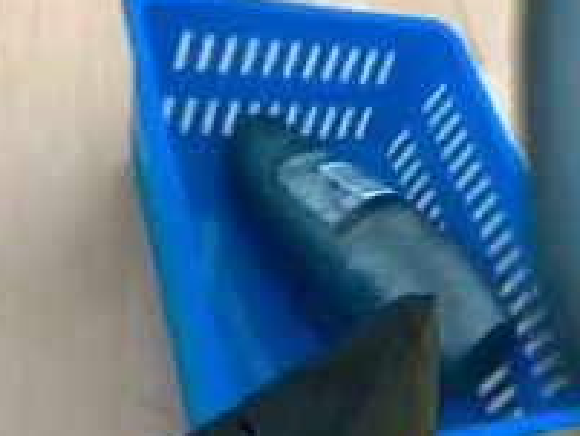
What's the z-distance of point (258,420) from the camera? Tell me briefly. Close to 0.077 m.
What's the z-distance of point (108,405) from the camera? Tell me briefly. Close to 0.271 m.
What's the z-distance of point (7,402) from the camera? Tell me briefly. Close to 0.264 m.
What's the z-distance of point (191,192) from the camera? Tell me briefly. Close to 0.320 m.
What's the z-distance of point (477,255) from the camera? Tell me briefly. Close to 0.286 m.
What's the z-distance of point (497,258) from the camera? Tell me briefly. Close to 0.281 m.
